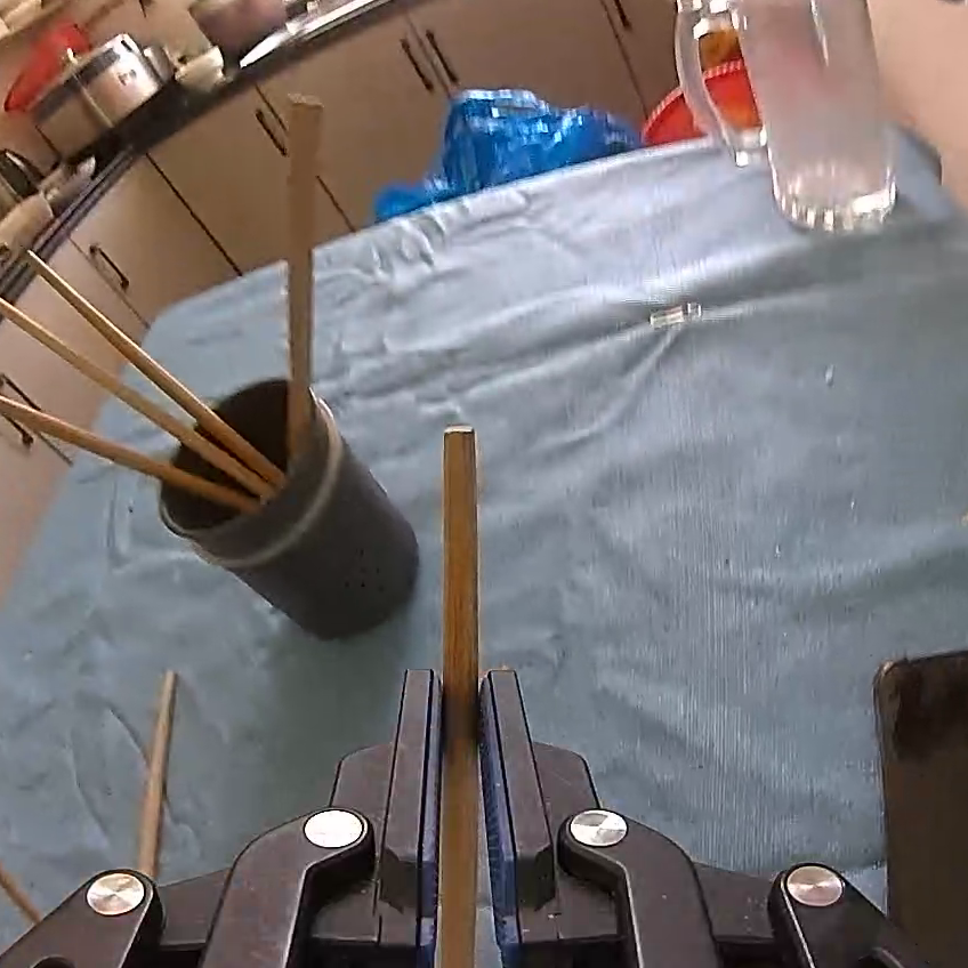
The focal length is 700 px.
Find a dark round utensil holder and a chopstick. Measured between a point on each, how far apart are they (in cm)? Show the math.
Dark round utensil holder: pixel (324, 550), depth ≈ 28.1 cm
Chopstick: pixel (172, 474), depth ≈ 28.0 cm
Offset in the image plane ≈ 7.3 cm
Depth offset = 28.1 - 28.0 = 0.1 cm
Straight-line distance = sqrt(offset in the image plane^2 + depth offset^2) = sqrt(7.3^2 + 0.1^2) = 7.3 cm
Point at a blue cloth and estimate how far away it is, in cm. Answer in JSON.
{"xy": [768, 458], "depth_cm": 28.1}
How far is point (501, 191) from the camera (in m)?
0.511
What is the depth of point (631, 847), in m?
0.071
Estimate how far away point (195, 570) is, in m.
0.402
